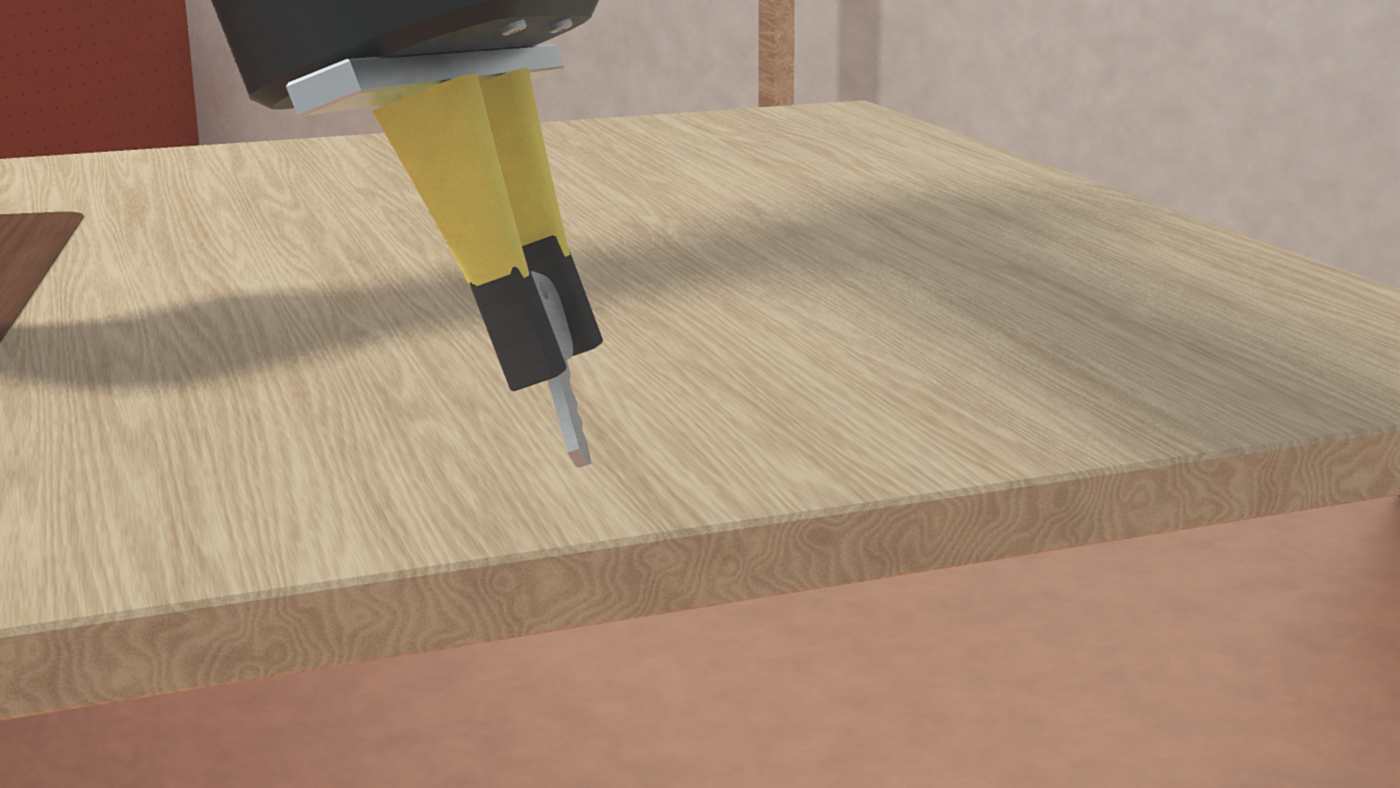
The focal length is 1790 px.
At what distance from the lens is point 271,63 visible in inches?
12.52

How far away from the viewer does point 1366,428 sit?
2.196ft

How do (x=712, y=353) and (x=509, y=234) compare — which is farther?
(x=712, y=353)

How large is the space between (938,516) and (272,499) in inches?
8.95

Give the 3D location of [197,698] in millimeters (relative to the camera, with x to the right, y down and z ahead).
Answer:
(-614, 372, 2189)

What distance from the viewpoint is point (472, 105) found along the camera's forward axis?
13.45 inches

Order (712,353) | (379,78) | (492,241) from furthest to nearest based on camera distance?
1. (712,353)
2. (492,241)
3. (379,78)

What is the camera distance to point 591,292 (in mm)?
863

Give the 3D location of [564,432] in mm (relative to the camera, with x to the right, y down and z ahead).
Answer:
(-28, 8, 364)

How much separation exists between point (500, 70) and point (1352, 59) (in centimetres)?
337.5

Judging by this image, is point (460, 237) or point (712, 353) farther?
point (712, 353)

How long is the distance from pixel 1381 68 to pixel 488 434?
10.292 ft

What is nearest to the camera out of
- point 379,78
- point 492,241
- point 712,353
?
point 379,78

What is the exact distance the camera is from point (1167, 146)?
3675mm

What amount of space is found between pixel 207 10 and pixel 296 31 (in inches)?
195.05

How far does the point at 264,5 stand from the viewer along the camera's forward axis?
31.4 cm

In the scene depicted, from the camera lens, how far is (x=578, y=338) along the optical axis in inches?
15.00

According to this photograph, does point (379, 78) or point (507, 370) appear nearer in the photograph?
point (379, 78)

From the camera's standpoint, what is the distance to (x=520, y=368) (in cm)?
35.3

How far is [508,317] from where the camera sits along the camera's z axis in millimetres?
351

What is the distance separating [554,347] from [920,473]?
11.65 inches

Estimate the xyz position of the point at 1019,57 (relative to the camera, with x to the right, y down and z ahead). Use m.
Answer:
(0.675, -0.711, 3.788)

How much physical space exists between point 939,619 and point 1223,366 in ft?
5.481
